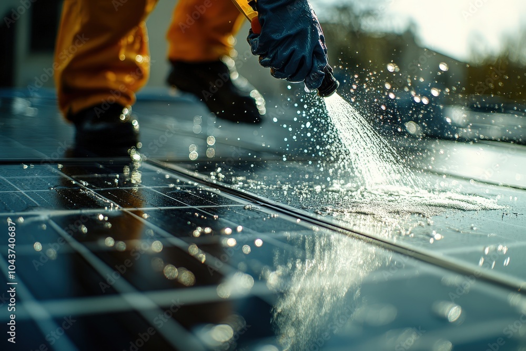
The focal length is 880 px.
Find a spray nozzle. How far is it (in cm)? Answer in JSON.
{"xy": [328, 83], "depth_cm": 144.1}
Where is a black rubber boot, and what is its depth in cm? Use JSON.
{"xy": [219, 89], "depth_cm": 220.2}
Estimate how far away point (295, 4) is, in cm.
141.0
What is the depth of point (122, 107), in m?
1.910
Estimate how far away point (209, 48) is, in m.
2.270
